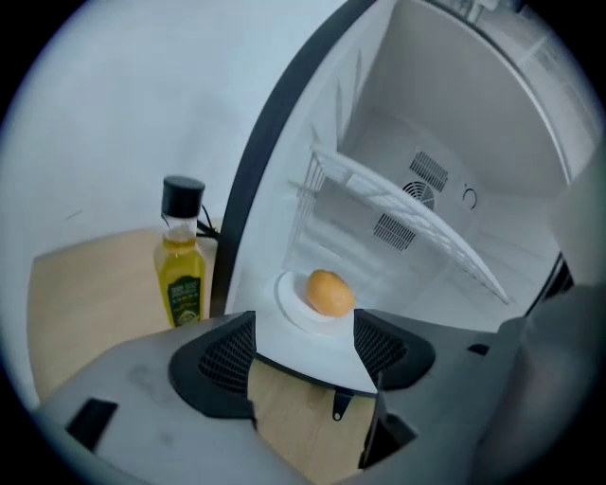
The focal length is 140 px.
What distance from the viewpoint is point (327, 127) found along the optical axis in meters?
0.11

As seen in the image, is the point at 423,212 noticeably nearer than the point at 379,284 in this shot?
Yes

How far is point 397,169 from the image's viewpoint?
22.3 centimetres

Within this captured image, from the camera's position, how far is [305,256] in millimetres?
313

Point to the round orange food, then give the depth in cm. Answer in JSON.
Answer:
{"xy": [328, 292], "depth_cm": 20.6}

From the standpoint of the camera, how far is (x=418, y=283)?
27.8cm

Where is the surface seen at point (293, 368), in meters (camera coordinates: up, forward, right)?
(-0.154, 0.138, -0.014)

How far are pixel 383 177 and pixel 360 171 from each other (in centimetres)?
18.2

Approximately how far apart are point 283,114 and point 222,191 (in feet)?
1.48

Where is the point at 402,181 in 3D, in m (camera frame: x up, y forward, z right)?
(0.113, 0.226, 0.184)

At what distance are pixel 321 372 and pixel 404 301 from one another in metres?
0.27

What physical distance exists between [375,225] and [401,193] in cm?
18.5

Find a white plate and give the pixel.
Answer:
[287, 296]

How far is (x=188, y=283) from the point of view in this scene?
0.11 m

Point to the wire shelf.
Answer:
[406, 213]

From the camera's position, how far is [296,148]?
0.09 metres

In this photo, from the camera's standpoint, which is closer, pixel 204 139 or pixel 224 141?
pixel 204 139

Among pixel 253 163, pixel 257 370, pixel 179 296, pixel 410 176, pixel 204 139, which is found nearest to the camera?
pixel 253 163

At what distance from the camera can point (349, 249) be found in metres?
0.29

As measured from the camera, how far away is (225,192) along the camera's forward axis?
435 mm
